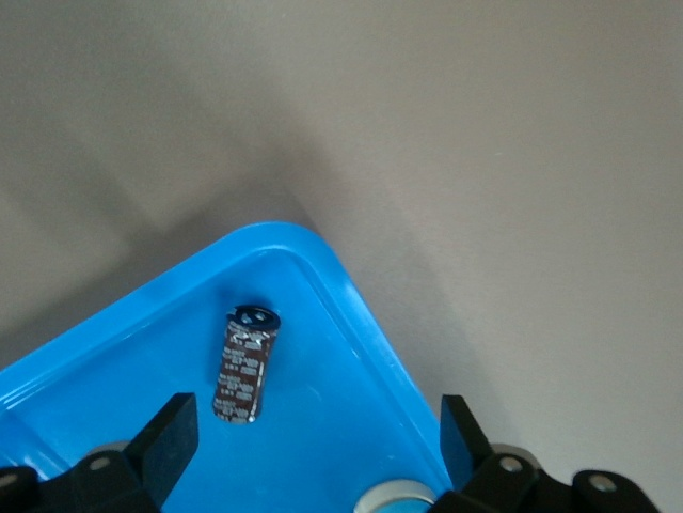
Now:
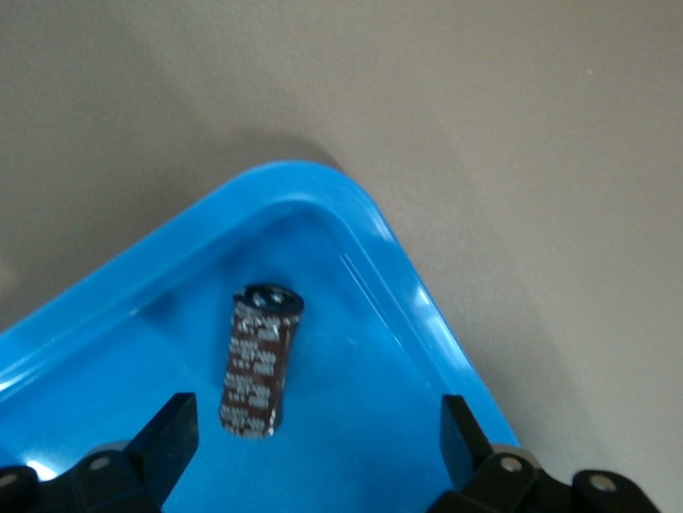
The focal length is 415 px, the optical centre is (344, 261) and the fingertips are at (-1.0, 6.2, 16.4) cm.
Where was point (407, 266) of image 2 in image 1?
[360, 301]
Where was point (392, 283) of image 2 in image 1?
[347, 311]
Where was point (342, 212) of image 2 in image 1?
[311, 258]
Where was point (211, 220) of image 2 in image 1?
[210, 263]
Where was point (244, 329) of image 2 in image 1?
[235, 341]
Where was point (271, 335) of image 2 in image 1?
[255, 345]
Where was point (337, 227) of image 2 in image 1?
[308, 268]
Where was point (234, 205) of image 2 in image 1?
[229, 252]
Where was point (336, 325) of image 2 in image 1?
[306, 336]
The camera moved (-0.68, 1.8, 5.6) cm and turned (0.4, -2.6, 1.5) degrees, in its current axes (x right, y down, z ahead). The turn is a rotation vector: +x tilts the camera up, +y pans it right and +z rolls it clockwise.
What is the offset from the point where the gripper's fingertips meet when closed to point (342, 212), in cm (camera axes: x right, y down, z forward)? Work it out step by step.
Match in image 1: (311, 258)
Lens distortion: small
Corrected for the turn = (311, 258) rotated by (-0.4, 2.6, -1.5) degrees = (330, 262)
Disparity in y = 262 - 212 = 50 px
Pixels from centre = 262 - 261 = 1 px
Depth = (focal length * move down - pixels from centre * move ahead) / disparity = (415 * 1.8 - 1 * 5.6) / 50 = (747 - 5.6) / 50 = 741.4 / 50 = 14.8 cm
Right of the camera = (x - centre x) * depth / focal length = (342 - 344) * 14.8 / 415 = -0.1 cm
Down from the camera = (y - centre y) * depth / focal length = (212 - 261) * 14.8 / 415 = -1.7 cm
Offset = (right, down, depth) - fingertips = (-0.1, -1.7, 14.8) - (-1.0, 6.2, 16.4) = (0.9, -7.9, -1.6) cm
Is that point where the fingertips would close? no
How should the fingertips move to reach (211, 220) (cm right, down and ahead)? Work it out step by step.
Match in image 1: (210, 263)
Lens distortion: small
Corrected for the turn = (210, 263) rotated by (-0.4, 2.6, -1.5) degrees = (231, 269)
Disparity in y = 269 - 220 = 49 px
Pixels from centre = 269 - 261 = 8 px
Depth = (focal length * move down - pixels from centre * move ahead) / disparity = (415 * 1.8 - 8 * 5.6) / 49 = (747 - 44.8) / 49 = 702.2 / 49 = 14.3 cm
Right of the camera = (x - centre x) * depth / focal length = (211 - 344) * 14.3 / 415 = -4.6 cm
Down from the camera = (y - centre y) * depth / focal length = (220 - 261) * 14.3 / 415 = -1.4 cm
Offset = (right, down, depth) - fingertips = (-4.6, -1.4, 14.3) - (-1.0, 6.2, 16.4) = (-3.6, -7.6, -2.1) cm
Is that point where the fingertips would close? no
